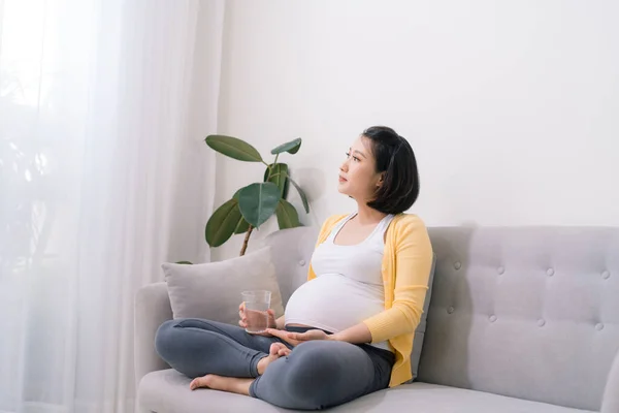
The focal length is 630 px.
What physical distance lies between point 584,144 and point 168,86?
1771mm

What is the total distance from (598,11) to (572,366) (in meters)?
1.08

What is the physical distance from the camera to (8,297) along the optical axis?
92.0 inches

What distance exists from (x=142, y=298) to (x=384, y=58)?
4.26 ft

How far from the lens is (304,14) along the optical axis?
2.82m

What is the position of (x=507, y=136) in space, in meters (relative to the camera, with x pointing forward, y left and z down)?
(2.11, -0.66, -0.23)

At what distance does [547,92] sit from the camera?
2033 millimetres

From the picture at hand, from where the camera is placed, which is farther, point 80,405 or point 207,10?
point 207,10

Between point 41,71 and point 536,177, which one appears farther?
point 41,71

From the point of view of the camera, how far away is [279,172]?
2777 millimetres

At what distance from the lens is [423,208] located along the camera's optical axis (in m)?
2.32

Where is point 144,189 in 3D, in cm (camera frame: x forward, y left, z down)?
(276, 72, -7)

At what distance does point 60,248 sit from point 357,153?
1253mm

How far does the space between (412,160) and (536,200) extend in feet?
1.38

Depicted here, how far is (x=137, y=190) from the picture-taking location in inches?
107

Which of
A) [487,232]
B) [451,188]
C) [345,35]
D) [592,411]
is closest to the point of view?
[592,411]

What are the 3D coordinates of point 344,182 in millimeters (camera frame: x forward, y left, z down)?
(2062, -113, -79)

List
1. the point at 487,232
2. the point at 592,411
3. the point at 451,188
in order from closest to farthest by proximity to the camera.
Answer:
the point at 592,411, the point at 487,232, the point at 451,188

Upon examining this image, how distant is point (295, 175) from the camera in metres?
2.81

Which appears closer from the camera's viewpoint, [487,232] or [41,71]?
[487,232]

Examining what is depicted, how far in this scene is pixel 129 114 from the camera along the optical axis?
270 cm

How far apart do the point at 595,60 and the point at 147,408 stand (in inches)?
66.5

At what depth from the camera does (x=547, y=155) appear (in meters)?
2.01
